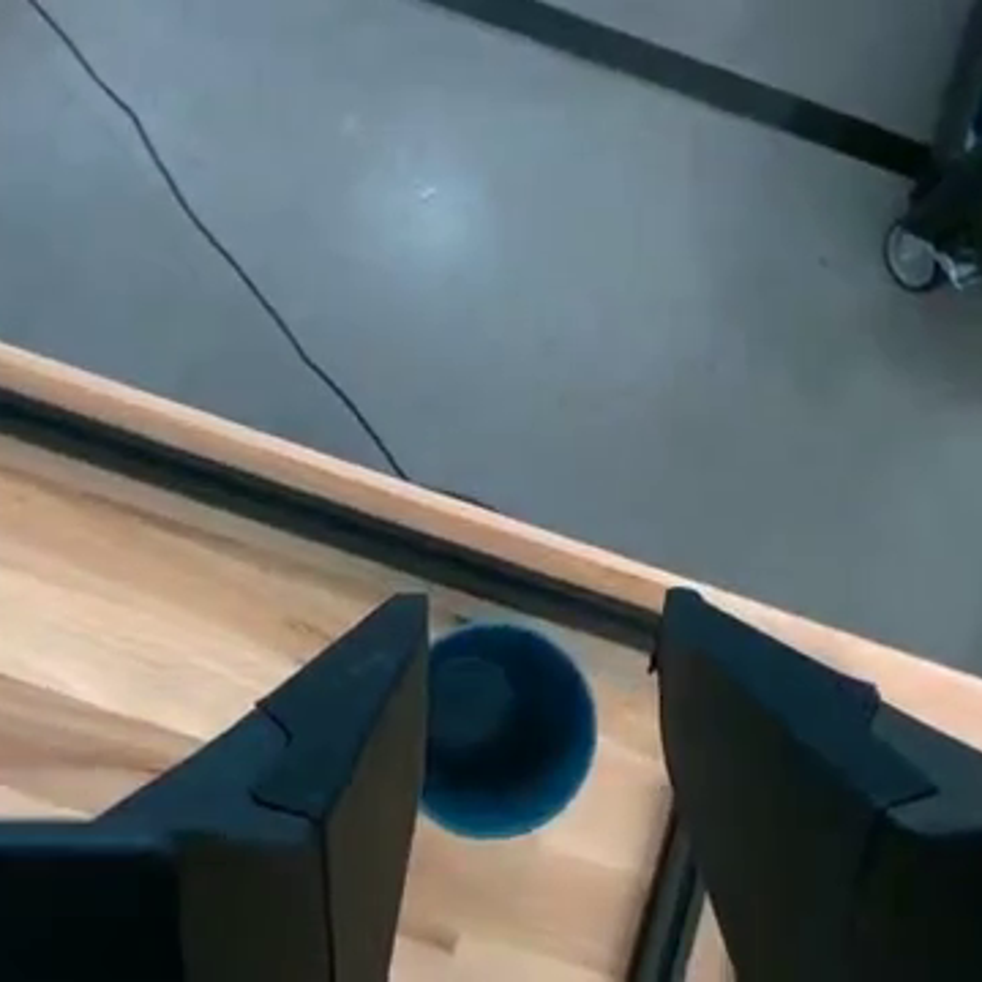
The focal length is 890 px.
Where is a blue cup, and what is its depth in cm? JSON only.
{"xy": [508, 696], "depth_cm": 40.5}
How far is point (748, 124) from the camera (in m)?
1.525
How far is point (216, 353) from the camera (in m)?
1.317
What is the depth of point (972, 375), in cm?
149.6
